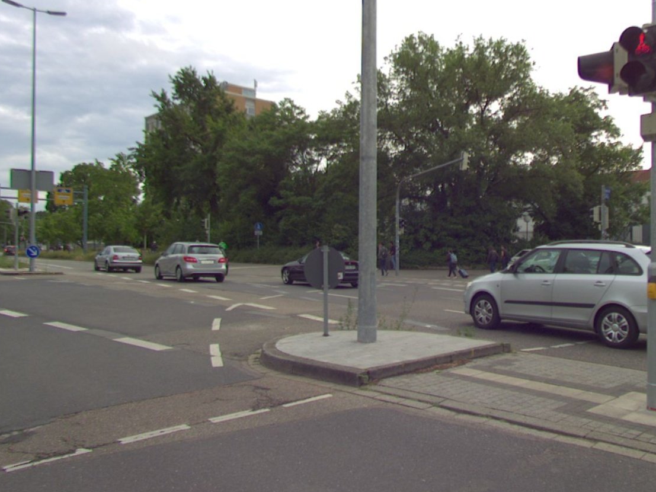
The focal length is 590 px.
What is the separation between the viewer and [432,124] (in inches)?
1488

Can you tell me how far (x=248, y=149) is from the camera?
4454cm

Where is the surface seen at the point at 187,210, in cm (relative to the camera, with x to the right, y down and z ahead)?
(-1677, -422, 7454)

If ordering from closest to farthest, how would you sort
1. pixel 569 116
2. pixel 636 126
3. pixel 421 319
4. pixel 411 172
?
pixel 636 126 < pixel 421 319 < pixel 411 172 < pixel 569 116

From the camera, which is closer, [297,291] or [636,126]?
[636,126]

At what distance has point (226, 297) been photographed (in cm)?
1754

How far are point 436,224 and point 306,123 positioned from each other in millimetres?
12519

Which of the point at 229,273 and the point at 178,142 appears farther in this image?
the point at 178,142

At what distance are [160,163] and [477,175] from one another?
32.3 m

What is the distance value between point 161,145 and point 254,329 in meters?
51.1

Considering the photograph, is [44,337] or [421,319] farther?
[421,319]

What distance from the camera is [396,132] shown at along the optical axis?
37.8m

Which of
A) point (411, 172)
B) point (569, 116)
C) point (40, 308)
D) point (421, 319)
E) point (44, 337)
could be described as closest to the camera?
point (44, 337)

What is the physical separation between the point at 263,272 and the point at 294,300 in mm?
21218

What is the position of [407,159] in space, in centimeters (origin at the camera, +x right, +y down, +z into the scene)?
(518, -547, 3805)

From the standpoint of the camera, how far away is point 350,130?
47270mm

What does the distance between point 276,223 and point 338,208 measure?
9484mm

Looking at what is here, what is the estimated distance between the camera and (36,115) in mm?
29863

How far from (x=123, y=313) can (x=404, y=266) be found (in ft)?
86.5

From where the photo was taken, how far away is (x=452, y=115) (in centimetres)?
3633

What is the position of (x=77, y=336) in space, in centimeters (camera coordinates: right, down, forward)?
(-406, 144, 1036)

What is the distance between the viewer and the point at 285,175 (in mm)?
45787

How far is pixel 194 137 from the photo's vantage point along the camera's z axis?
2376 inches
